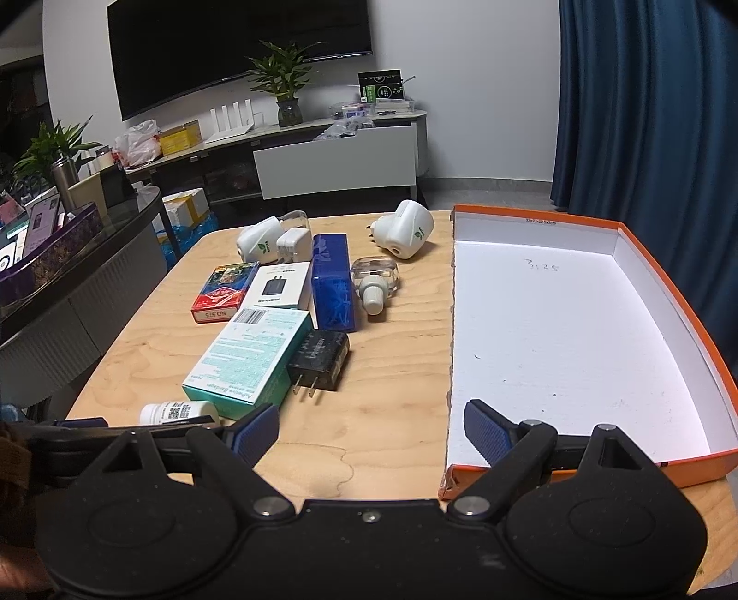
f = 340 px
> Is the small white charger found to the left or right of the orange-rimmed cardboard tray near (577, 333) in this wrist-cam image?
Left
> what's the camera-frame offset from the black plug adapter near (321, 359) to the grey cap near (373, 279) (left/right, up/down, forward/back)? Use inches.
1.5 inches to the right; 2.5 inches up; 2.5 inches forward
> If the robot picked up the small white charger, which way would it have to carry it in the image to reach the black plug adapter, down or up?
Down
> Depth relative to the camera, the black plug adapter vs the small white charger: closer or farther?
Closer
